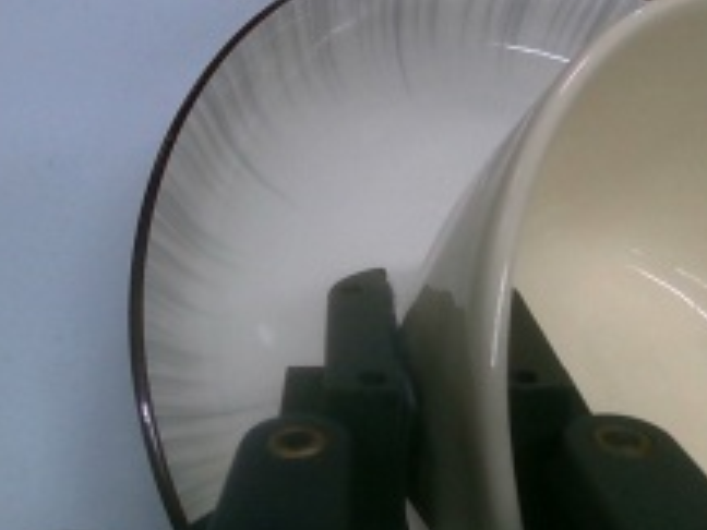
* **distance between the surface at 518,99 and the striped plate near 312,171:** 6cm.
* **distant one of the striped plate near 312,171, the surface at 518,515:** The striped plate near 312,171.
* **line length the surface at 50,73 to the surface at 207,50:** 4cm.
